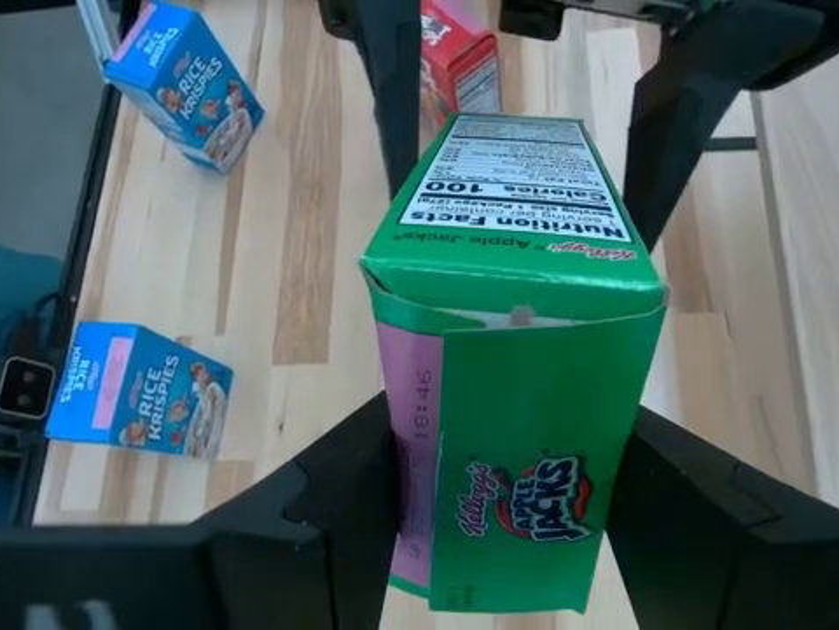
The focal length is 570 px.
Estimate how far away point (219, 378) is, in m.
0.437
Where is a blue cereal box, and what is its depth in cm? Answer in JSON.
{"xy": [142, 396], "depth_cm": 35.3}
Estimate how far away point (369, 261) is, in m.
0.077
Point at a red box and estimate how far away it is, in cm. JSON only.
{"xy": [460, 69], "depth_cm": 37.6}
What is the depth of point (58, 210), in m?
1.547
